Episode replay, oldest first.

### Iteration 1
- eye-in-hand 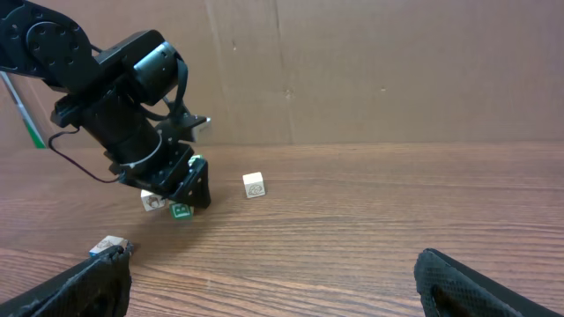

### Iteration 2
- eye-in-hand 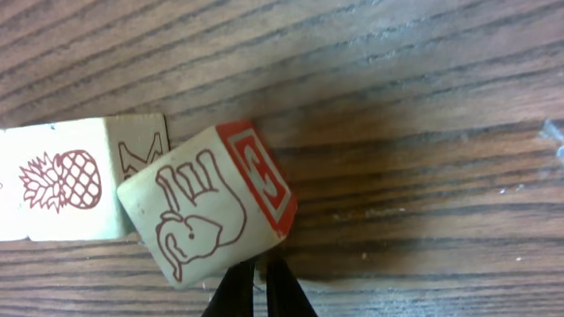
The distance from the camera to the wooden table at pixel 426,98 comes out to 8.6 cm.
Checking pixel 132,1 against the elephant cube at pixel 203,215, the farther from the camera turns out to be pixel 132,1.
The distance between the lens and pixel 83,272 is 11.7 cm.
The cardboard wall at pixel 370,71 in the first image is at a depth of 54.7 cm.
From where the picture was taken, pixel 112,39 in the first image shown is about 66.2 cm away.
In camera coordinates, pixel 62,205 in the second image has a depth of 7.7 cm.
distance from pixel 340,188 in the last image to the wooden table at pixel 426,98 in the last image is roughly 3.4 cm
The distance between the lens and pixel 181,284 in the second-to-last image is 32.6 cm.
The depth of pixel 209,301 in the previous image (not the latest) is 30.1 cm.
